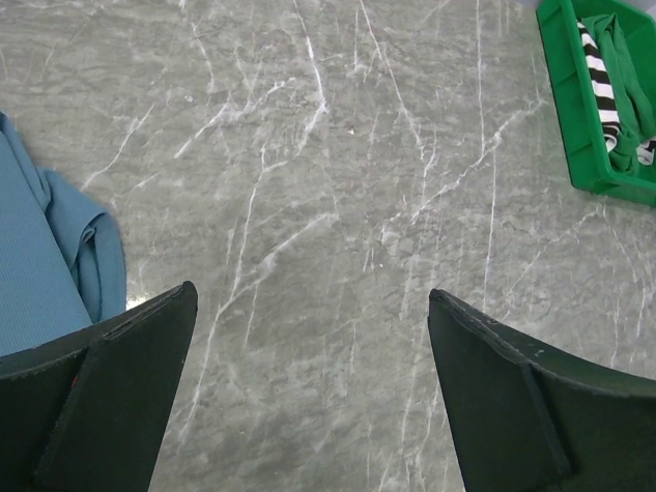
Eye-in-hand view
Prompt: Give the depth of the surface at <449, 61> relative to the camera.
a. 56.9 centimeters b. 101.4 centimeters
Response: a

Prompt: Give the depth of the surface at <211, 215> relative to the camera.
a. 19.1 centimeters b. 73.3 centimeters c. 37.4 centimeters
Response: c

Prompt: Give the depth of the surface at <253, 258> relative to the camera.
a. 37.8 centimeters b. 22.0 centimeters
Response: a

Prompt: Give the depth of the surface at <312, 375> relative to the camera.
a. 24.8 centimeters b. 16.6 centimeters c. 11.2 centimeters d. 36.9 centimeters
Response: d

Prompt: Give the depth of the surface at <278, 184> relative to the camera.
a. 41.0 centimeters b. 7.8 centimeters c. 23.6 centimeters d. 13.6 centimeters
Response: a

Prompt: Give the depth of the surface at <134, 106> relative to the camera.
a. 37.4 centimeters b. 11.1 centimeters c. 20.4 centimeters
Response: a

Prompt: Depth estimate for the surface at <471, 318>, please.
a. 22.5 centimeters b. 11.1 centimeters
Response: b

